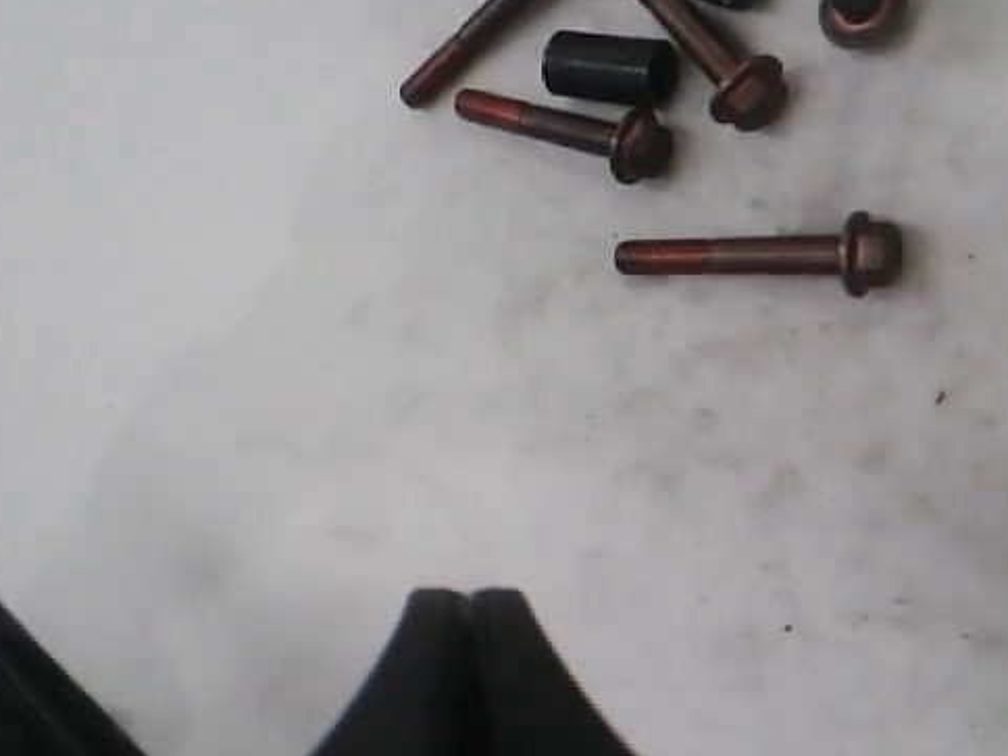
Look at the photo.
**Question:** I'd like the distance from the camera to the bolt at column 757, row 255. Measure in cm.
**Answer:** In this image, the depth of the bolt at column 757, row 255 is roughly 25.6 centimetres.

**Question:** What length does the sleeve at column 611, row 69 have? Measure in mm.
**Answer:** At full length, the sleeve at column 611, row 69 measures close to 38 millimetres.

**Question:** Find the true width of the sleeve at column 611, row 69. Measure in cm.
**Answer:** The sleeve at column 611, row 69 measures 1.7 centimetres across.

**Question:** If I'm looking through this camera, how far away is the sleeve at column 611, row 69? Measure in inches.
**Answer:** The sleeve at column 611, row 69 lies at roughly 10.7 inches from the camera.

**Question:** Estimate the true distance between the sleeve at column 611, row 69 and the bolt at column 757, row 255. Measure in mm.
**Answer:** Taking depth into account, the sleeve at column 611, row 69 and the bolt at column 757, row 255 are 64 millimetres apart.

